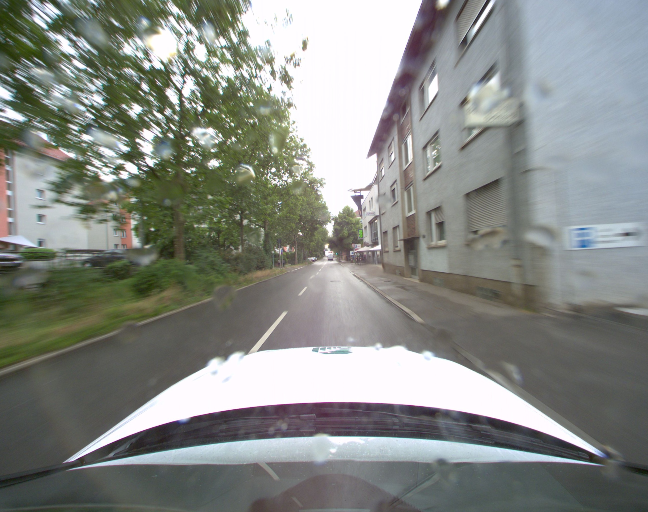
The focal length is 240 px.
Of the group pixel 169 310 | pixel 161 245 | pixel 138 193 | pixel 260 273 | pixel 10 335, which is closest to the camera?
pixel 10 335

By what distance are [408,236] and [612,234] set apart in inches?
357

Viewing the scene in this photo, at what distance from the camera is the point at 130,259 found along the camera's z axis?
16653 millimetres

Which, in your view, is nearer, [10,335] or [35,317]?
[10,335]

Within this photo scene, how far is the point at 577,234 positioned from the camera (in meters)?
5.32

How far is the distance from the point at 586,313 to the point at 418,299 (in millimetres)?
3564

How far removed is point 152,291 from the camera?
829cm

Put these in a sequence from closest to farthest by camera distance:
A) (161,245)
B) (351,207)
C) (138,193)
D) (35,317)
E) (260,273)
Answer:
(35,317), (138,193), (260,273), (161,245), (351,207)

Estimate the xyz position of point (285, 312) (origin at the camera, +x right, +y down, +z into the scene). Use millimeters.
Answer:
(-1209, 1601, 6786)

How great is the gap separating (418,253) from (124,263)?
16725 millimetres

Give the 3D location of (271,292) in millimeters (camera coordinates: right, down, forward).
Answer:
(-2533, 1670, 10821)

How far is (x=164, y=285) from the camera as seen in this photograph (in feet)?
26.8

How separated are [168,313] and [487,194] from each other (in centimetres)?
959

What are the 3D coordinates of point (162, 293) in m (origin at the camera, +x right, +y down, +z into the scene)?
(-5.36, 1.24, 7.83)

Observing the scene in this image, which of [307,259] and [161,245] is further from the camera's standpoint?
[307,259]

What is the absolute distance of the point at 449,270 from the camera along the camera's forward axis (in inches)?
361

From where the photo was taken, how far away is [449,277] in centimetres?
926

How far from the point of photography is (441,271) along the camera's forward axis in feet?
32.5

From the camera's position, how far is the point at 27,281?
408 inches

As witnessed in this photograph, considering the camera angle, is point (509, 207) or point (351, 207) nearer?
point (509, 207)

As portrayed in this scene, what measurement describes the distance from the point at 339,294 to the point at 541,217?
646cm

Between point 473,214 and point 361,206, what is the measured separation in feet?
127

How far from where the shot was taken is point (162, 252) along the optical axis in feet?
65.0
